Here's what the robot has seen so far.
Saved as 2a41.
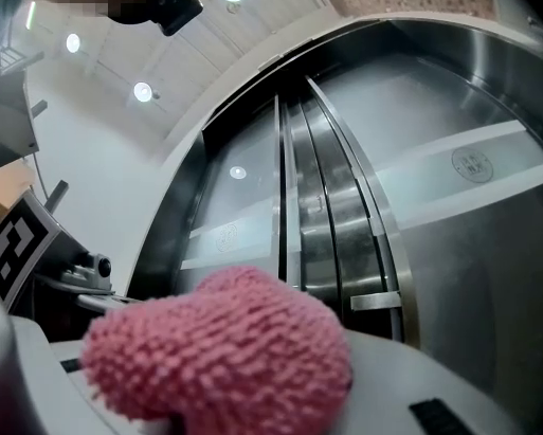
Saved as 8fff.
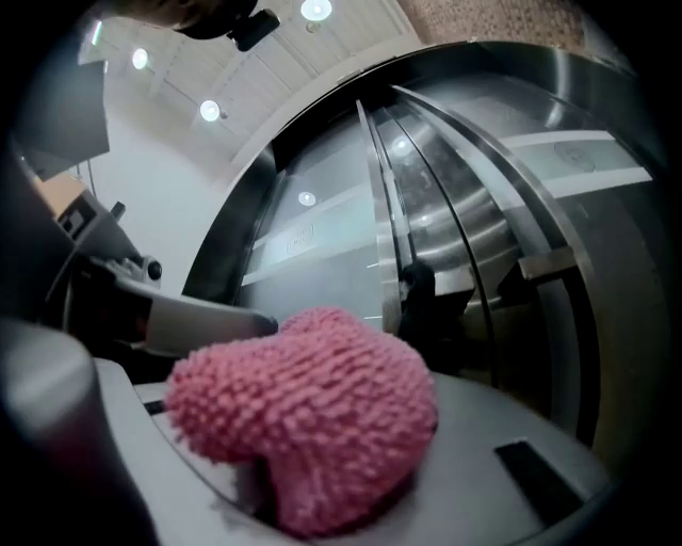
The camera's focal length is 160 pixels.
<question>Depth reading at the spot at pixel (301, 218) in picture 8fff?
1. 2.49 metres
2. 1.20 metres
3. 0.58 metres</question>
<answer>3</answer>
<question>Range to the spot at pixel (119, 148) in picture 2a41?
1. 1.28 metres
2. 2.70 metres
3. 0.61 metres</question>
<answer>2</answer>
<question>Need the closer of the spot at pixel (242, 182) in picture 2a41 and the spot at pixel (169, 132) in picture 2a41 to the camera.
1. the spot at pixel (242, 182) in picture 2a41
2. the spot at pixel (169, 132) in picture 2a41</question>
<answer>1</answer>
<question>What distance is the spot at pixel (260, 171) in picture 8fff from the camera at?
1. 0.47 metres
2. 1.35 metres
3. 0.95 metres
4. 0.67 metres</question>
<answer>3</answer>
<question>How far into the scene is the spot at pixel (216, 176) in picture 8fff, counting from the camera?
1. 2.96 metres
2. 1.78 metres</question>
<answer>1</answer>
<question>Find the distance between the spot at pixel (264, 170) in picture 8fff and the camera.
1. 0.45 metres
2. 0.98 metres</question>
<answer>2</answer>
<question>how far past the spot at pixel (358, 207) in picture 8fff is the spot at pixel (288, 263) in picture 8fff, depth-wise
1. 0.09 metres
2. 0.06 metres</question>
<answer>1</answer>
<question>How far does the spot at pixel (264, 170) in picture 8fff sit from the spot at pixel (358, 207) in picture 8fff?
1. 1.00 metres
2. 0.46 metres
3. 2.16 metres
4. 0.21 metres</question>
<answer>1</answer>
